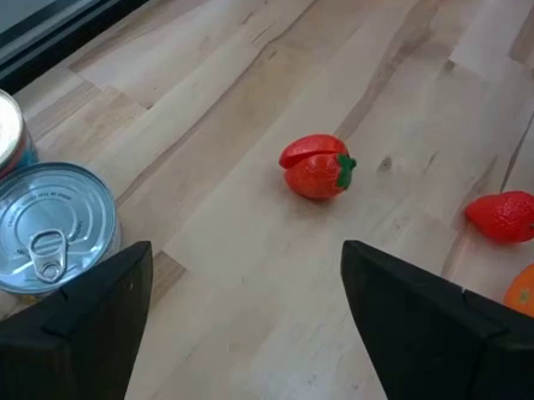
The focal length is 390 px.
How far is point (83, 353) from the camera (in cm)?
6.4
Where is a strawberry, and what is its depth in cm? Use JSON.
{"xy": [506, 213], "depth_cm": 25.8}
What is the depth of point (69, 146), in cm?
29.9
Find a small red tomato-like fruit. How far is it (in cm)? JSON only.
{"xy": [316, 145], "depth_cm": 26.5}
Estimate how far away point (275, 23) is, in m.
0.39
